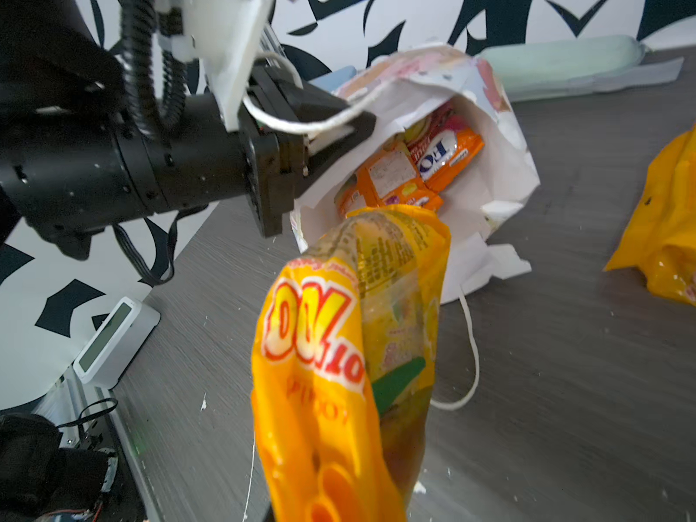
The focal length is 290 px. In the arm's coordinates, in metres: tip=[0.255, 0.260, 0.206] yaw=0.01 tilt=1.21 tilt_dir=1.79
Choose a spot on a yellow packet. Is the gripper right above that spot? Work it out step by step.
Yellow packet: pixel (684, 218)
Spot straight below the gripper: (334, 429)
Offset right in the picture ~ 0.194 m
Offset up in the picture ~ 0.124 m
Picture right, in the arm's axes = (cos(yaw), sin(yaw)) = (cos(0.01), sin(0.01)) = (1.000, 0.010)
Picture up, in the arm's axes = (-sin(yaw), cos(yaw)) = (-0.010, 1.000)
Move = offset right * picture right + offset up * picture up = 0.194 * (1.000, 0.010) + 0.124 * (-0.010, 1.000) = (0.193, 0.126) m
New position = tip + move = (0.255, 0.260) + (0.193, 0.126) = (0.448, 0.386) m
Length of the move = sqrt(0.193**2 + 0.126**2) = 0.230 m
Lined up (within 0.02 m)? 0.230 >= 0.02, so no
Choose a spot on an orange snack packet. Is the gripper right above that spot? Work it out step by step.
Orange snack packet: pixel (441, 140)
Spot straight below the gripper: (334, 429)
Offset right in the picture ~ 0.073 m
Offset up in the picture ~ 0.270 m
Picture right, in the arm's axes = (cos(yaw), sin(yaw)) = (cos(0.01), sin(0.01)) = (1.000, 0.010)
Picture up, in the arm's axes = (-sin(yaw), cos(yaw)) = (-0.010, 1.000)
Move = offset right * picture right + offset up * picture up = 0.073 * (1.000, 0.010) + 0.270 * (-0.010, 1.000) = (0.070, 0.271) m
New position = tip + move = (0.255, 0.260) + (0.070, 0.271) = (0.325, 0.531) m
Length of the move = sqrt(0.070**2 + 0.271**2) = 0.280 m
Lined up (within 0.02 m)? 0.280 >= 0.02, so no
